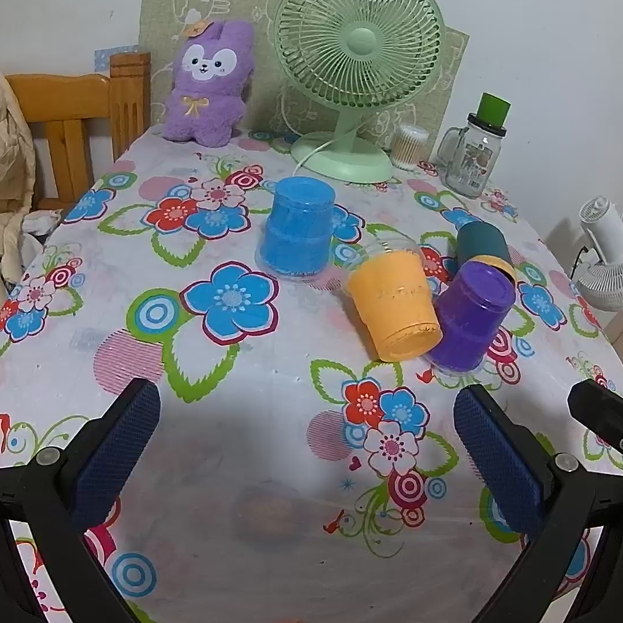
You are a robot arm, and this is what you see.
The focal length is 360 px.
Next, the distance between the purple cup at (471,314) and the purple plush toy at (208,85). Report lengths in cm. 49.1 cm
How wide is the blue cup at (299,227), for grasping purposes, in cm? 6.2 cm
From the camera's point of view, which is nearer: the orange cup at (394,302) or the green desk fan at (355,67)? the orange cup
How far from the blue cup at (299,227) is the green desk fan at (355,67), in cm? 23.9 cm
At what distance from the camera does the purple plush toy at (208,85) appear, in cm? 48.3 cm
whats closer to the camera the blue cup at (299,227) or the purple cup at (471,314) the purple cup
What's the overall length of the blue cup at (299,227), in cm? 9.5 cm
